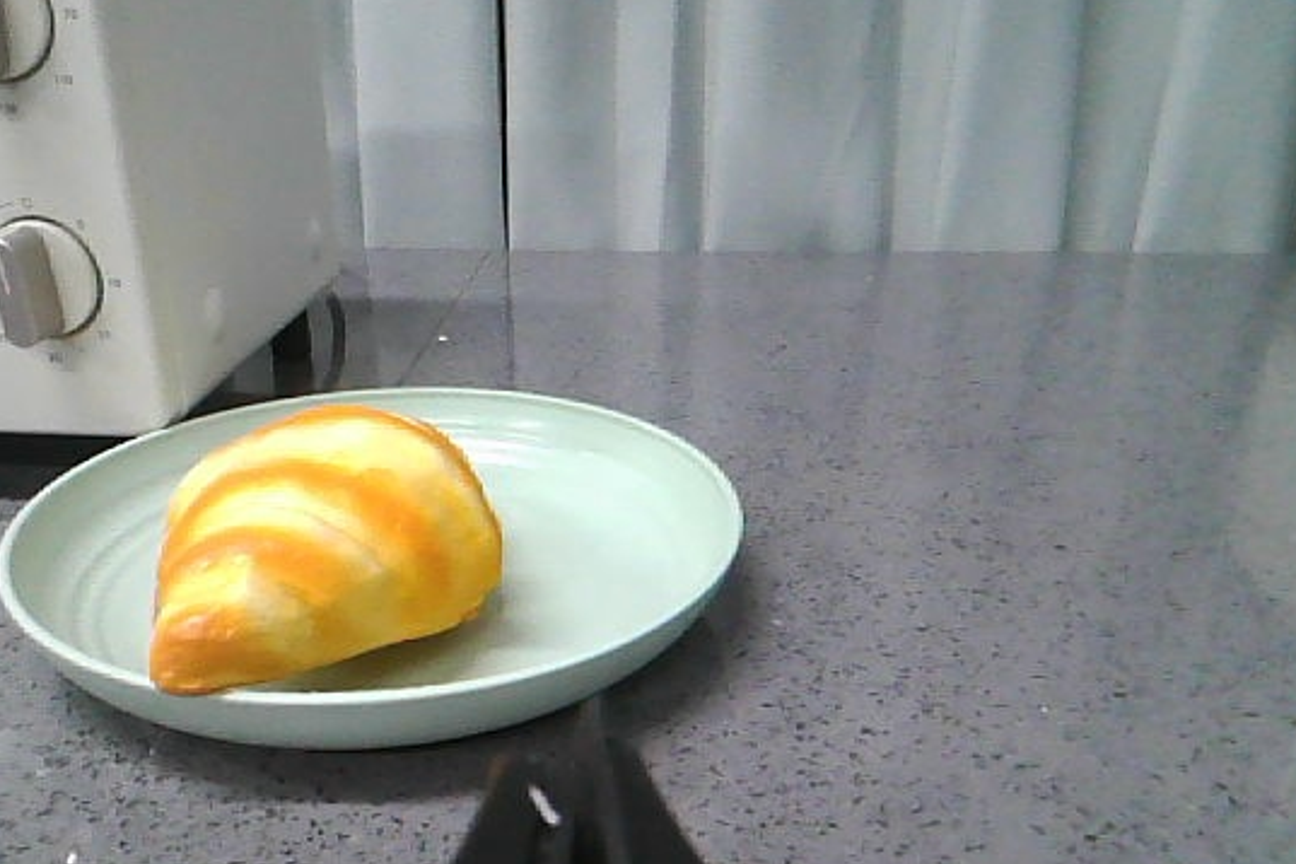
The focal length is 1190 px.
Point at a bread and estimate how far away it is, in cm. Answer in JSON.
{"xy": [327, 549], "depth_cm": 25.8}
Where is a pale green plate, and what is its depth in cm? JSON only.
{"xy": [633, 532], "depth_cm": 36.1}
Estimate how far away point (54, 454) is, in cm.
43.1
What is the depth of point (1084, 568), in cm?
35.2
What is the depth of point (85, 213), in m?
0.355
